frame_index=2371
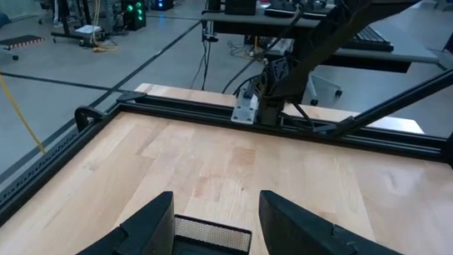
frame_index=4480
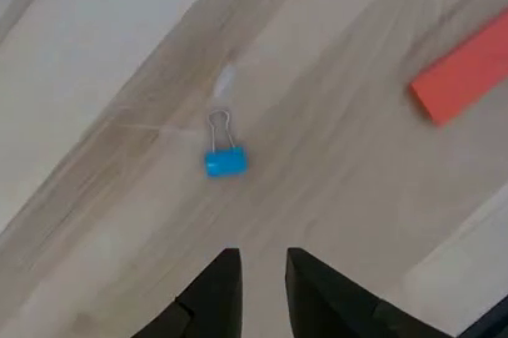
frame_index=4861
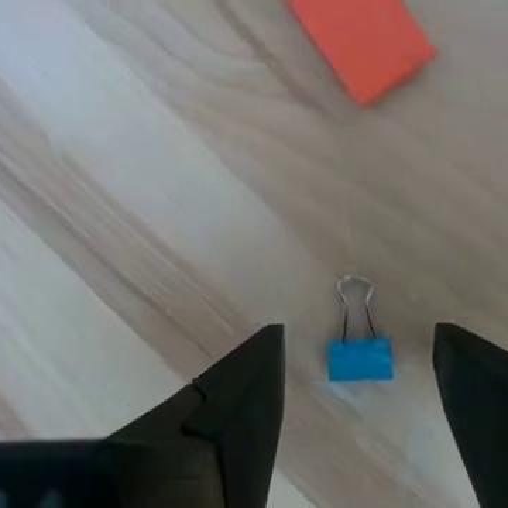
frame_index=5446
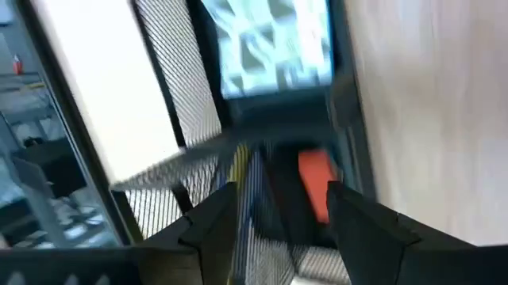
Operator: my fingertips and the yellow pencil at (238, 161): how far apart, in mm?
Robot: 46 mm
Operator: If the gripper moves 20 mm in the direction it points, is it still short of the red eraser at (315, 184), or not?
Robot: yep
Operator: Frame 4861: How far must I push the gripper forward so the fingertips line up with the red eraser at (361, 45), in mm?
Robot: 10 mm
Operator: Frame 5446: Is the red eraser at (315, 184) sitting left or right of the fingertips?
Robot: right
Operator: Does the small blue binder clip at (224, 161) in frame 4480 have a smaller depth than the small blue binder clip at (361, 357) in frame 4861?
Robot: nope
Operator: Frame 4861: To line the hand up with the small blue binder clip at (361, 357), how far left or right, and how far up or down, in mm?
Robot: right: 1 mm; down: 4 mm
